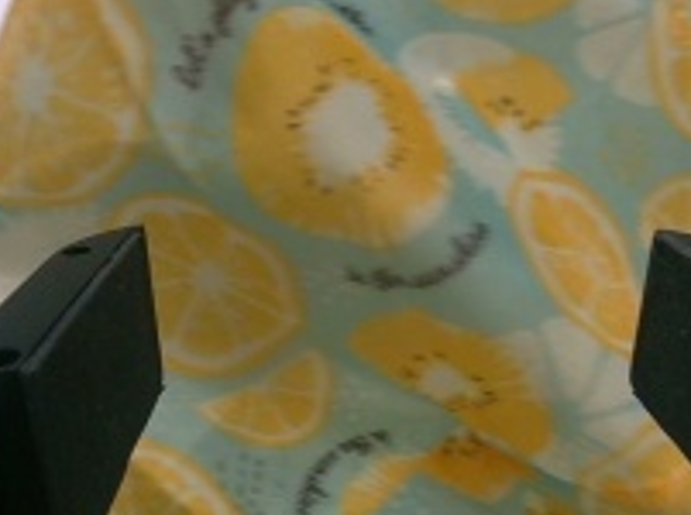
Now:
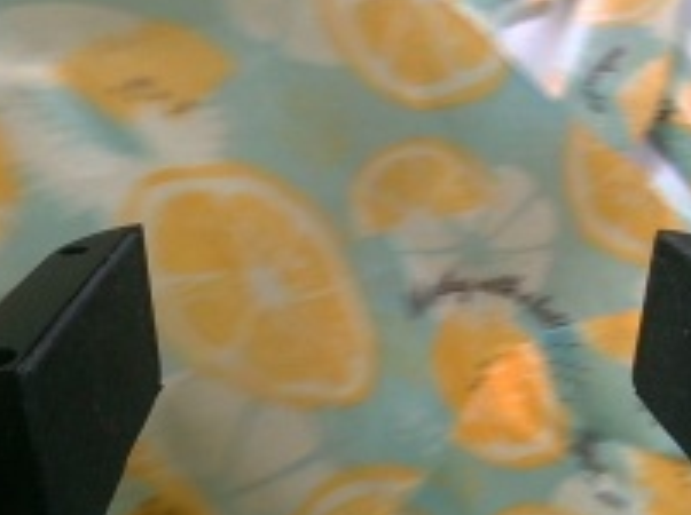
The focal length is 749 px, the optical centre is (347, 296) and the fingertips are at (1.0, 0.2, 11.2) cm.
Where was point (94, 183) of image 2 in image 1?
[488, 170]
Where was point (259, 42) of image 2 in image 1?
[595, 81]
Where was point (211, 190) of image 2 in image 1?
[547, 191]
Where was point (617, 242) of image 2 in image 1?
out of view
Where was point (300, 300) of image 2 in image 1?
[611, 287]
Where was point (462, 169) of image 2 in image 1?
out of view
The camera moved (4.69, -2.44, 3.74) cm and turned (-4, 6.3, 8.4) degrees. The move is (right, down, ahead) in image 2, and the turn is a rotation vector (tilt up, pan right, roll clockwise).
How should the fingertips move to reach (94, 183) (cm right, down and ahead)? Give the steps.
In image 1: (488, 170)
Lens distortion: small
With the camera's turn undone = (488, 170) rotated by (4, -6.3, -8.4) degrees = (382, 104)
Shift in x = 382 − 94 = 288 px
Pixels from centre = 382 − 347 = 35 px
Depth = (focal length × move right − pixels from centre × move ahead) ÷ shift = (749 × 4.69 − 35 × 3.74) ÷ 288 = (3512.81 − 130.9) ÷ 288 = 3381.91 ÷ 288 = 11.7 cm
Right of the camera = (x − centre x) × depth ÷ focal length = (94 − 347) × 11.7 ÷ 749 = -4.0 cm
Down from the camera = (y − centre y) × depth ÷ focal length = (183 − 296) × 11.7 ÷ 749 = -1.8 cm
Offset = (right, down, depth) − fingertips = (-4.0, -1.8, 11.7) − (1.0, 0.2, 11.2) = (-5.0, -2.0, 0.5) cm
Between the fingers? maybe
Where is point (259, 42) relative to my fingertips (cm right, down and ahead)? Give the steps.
In image 1: (595, 81)
Lens distortion: small
With the camera's turn undone = (595, 81) rotated by (4, -6.3, -8.4) degrees = (474, 2)
Shift in x = 474 − 259 = 215 px
Pixels from centre = 474 − 347 = 127 px
Depth = (focal length × move right − pixels from centre × move ahead) ÷ shift = (749 × 4.69 − 127 × 3.74) ÷ 215 = (3512.81 − 474.98) ÷ 215 = 3037.83 ÷ 215 = 14.1 cm
Right of the camera = (x − centre x) × depth ÷ focal length = (259 − 347) × 14.1 ÷ 749 = -1.7 cm
Down from the camera = (y − centre y) × depth ÷ focal length = (42 − 296) × 14.1 ÷ 749 = -4.8 cm
Offset = (right, down, depth) − fingertips = (-1.7, -4.8, 14.1) − (1.0, 0.2, 11.2) = (-2.7, -5.0, 2.9) cm
Between the fingers? no
